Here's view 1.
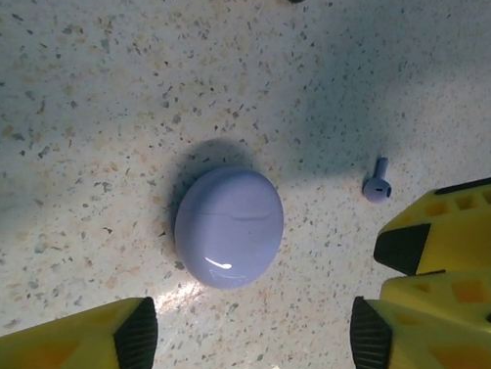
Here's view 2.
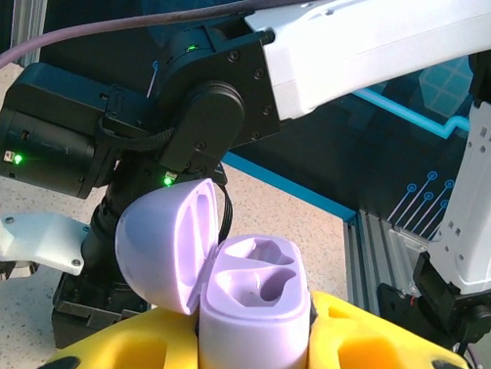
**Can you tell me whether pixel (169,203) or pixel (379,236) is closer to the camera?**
Pixel (169,203) is closer.

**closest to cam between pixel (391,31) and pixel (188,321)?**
Pixel (188,321) is closer.

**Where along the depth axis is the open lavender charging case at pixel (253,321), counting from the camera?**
Close to 6.1 cm.

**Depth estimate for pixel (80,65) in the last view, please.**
The camera is 74.9 cm from pixel (80,65) in the last view.

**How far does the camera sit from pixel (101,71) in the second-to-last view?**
Its depth is about 12.5 cm.

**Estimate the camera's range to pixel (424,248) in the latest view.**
Looks like 73.3 cm.

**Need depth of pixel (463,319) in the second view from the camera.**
About 40.5 cm.

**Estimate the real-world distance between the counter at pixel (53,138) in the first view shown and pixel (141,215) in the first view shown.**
Around 4.1 cm.

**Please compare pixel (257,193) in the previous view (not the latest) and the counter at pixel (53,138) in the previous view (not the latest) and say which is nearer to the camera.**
The counter at pixel (53,138) in the previous view (not the latest) sits closer.

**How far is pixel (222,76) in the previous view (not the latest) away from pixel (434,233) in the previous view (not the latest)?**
About 11.0 cm.

